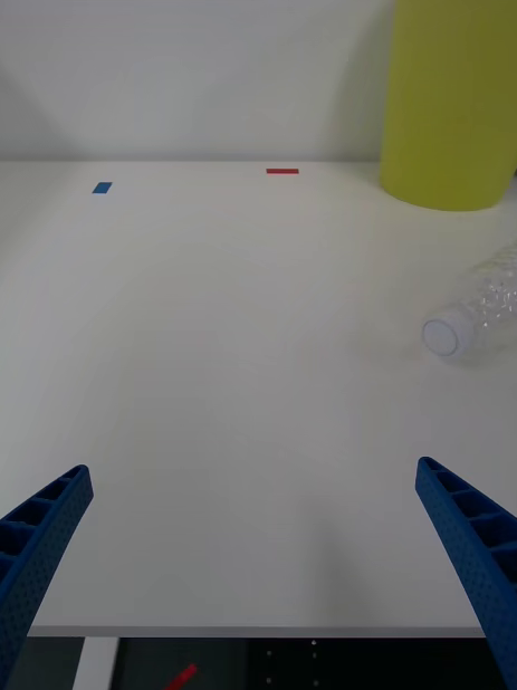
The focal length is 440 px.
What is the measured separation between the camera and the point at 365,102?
60.1 centimetres

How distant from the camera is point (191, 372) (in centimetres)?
32.9

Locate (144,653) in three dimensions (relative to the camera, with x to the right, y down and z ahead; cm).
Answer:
(-5.8, 15.7, 21.9)

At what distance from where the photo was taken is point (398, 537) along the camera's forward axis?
9.21 inches

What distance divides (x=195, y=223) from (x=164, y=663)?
0.42 meters

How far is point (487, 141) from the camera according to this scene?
46.6 centimetres

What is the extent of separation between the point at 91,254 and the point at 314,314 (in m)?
0.25

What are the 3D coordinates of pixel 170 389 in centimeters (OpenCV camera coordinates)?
(-6.4, 3.2, 31.7)

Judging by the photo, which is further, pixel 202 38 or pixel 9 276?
pixel 202 38

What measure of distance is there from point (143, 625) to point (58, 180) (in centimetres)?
58.2

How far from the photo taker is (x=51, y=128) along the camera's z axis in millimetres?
631

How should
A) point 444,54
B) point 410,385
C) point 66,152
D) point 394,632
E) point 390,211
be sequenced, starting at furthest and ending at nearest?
1. point 66,152
2. point 390,211
3. point 444,54
4. point 410,385
5. point 394,632

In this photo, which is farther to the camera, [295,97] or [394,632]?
[295,97]

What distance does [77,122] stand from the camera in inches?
24.60

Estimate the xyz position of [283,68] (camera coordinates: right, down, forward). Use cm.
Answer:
(3.2, -36.3, 57.6)

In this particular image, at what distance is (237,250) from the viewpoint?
46.0 cm

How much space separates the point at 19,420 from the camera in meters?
0.30

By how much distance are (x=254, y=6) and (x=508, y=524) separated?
62.6cm

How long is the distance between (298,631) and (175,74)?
2.088 ft

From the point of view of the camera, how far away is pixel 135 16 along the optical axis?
54.2 centimetres

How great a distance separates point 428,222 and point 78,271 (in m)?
0.39

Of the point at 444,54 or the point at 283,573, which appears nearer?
the point at 283,573

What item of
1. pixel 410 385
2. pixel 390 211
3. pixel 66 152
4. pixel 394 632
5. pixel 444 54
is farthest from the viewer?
pixel 66 152
